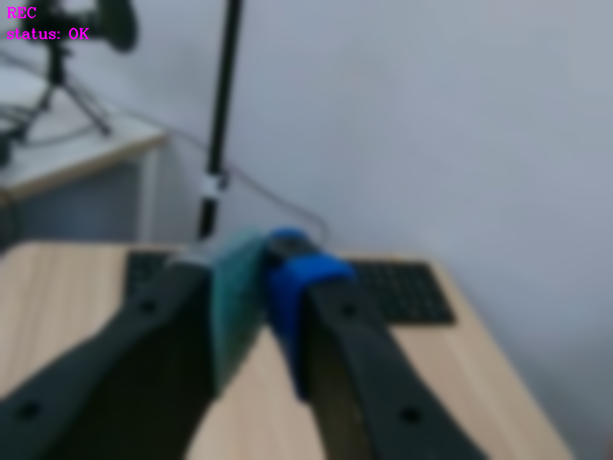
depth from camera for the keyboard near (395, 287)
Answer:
About 0.698 meters.
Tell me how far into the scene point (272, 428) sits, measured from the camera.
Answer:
About 0.498 meters.
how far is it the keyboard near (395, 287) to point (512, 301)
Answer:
About 0.189 meters.
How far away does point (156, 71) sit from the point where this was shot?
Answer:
About 0.924 meters.
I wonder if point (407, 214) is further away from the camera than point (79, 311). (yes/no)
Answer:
Yes.
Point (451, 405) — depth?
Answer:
About 0.567 meters.
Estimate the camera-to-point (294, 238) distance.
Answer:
About 0.121 meters.
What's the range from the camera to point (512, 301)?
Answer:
About 0.755 meters.
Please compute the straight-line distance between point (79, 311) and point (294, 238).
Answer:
About 0.519 meters.
